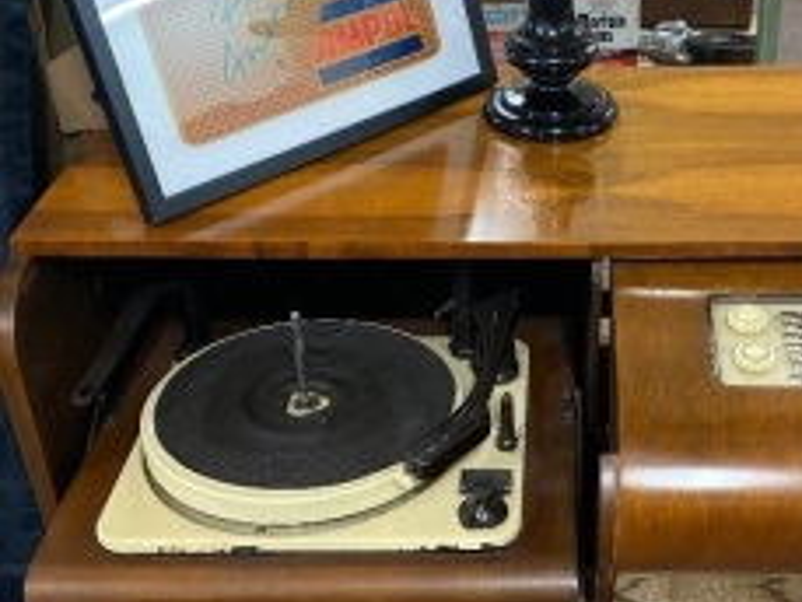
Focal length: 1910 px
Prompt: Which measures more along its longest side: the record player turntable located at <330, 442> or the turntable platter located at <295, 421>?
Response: the record player turntable

